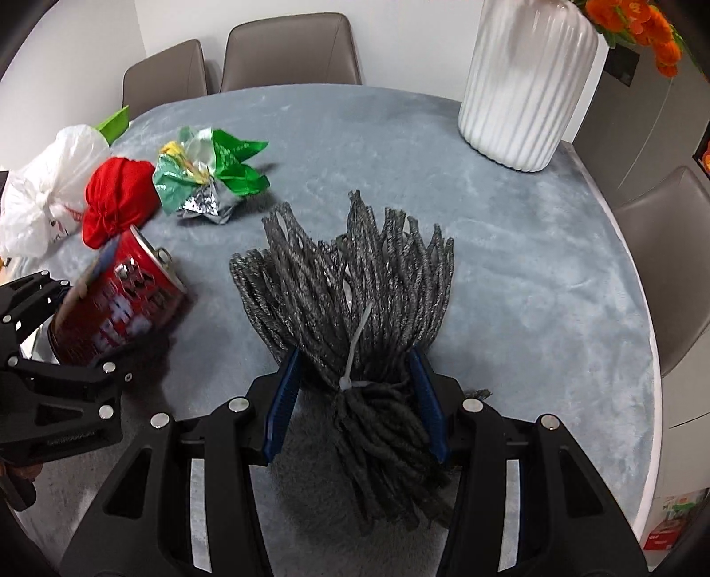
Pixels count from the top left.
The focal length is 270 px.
Q1. Which one's further back, the can @ 119,302 or the tall white ribbed vase @ 524,84? Reply in plain English.
A1. Of the pair the can @ 119,302 and the tall white ribbed vase @ 524,84, the one farther out is the tall white ribbed vase.

Q2. The spot at pixel 391,366 is how far from the tall white ribbed vase @ 524,84? Reply in plain English.
A2. Straight-line distance, the tall white ribbed vase @ 524,84 to the spot at pixel 391,366: 0.247m.

Q3. camera to the spot at pixel 334,56 distance pls
Reply in plain English.
A3. The depth of the spot at pixel 334,56 is 0.601m.

Q4. Depth of the spot at pixel 356,132 from the viewer? Reply in plain English.
A4. The spot at pixel 356,132 lies at roughly 0.253m from the camera.

Q5. Please determine whether the spot at pixel 277,366 is closer to the camera than the spot at pixel 434,511. Yes or no?
A5. no

Q6. What's the range from the camera to the spot at pixel 549,305? Reply in plain English.
A6. The distance between the lens and the spot at pixel 549,305 is 0.153m.

Q7. whats closer to the camera the spot at pixel 391,366 or the spot at pixel 404,82
Reply in plain English.
A7. Comparing the spot at pixel 391,366 and the spot at pixel 404,82, the smaller distance from the camera belongs to the spot at pixel 391,366.

